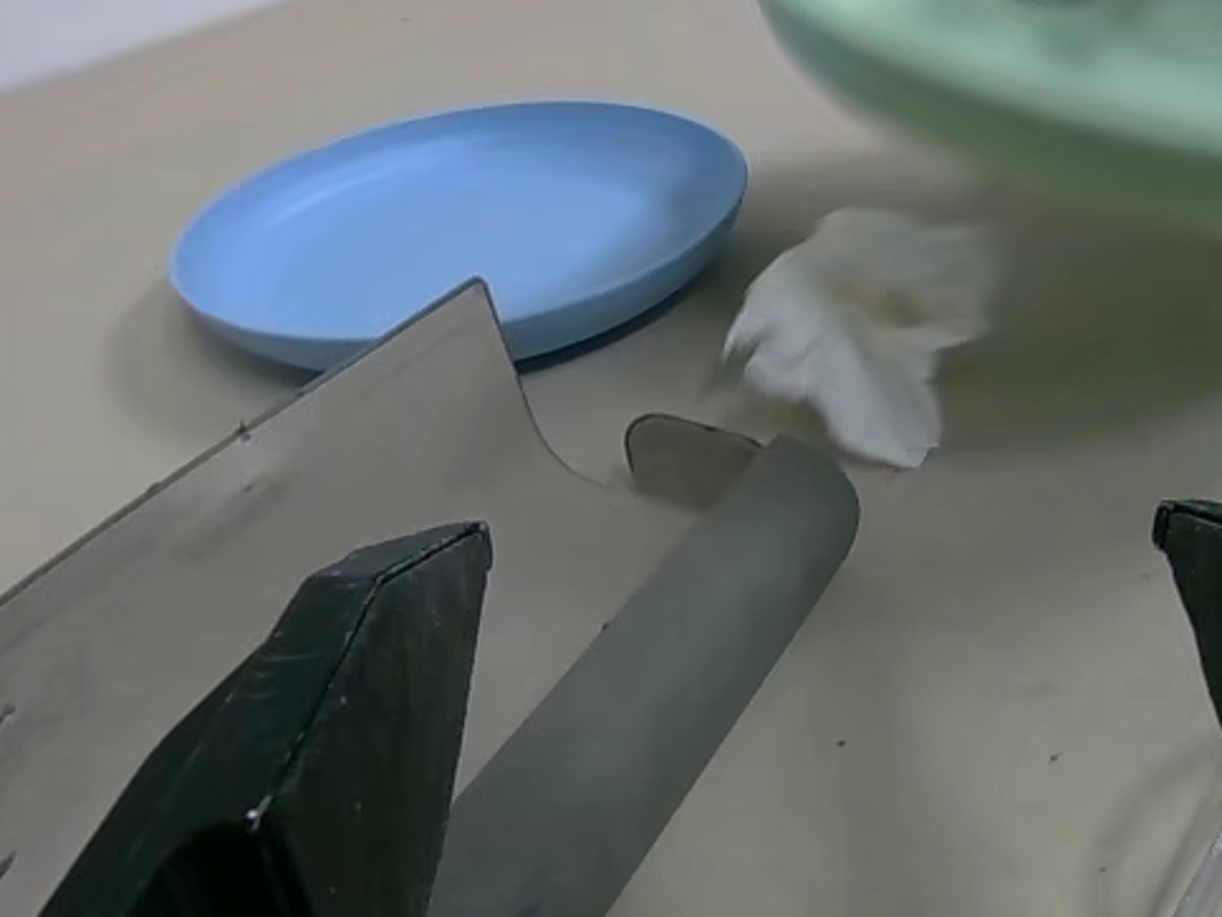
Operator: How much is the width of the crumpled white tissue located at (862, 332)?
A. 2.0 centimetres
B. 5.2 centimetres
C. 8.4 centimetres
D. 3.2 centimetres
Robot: B
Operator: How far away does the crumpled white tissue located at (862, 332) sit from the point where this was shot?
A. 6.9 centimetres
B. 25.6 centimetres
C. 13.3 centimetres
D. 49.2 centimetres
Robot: B
